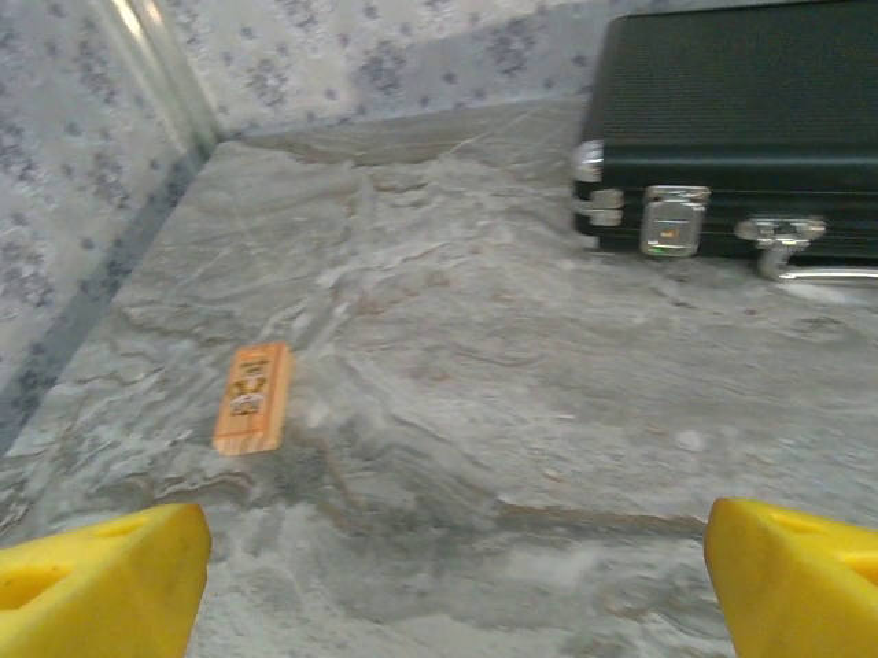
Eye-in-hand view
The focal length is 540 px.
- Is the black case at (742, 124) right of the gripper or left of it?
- Right
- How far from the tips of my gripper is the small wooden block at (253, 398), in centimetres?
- 20.7cm
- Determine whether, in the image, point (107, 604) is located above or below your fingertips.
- Below
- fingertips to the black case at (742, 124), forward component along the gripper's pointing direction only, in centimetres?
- 21.6cm
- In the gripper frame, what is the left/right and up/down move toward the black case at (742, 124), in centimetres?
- 14.4cm to the right, then 5.0cm up
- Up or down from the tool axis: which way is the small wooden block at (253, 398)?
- Down
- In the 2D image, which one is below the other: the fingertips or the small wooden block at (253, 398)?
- The fingertips
